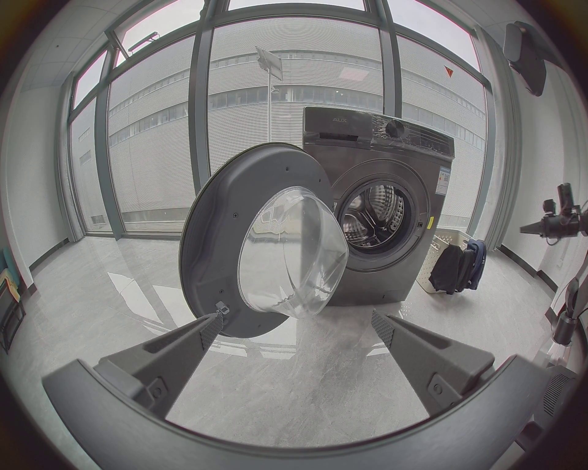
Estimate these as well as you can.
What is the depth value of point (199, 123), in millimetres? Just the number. 938
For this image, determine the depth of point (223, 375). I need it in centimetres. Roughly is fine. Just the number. 44
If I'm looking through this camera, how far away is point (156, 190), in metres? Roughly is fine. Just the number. 1.24
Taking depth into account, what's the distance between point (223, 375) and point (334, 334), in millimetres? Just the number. 478
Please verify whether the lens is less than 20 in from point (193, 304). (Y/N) Y
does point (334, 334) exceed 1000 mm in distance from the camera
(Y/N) N
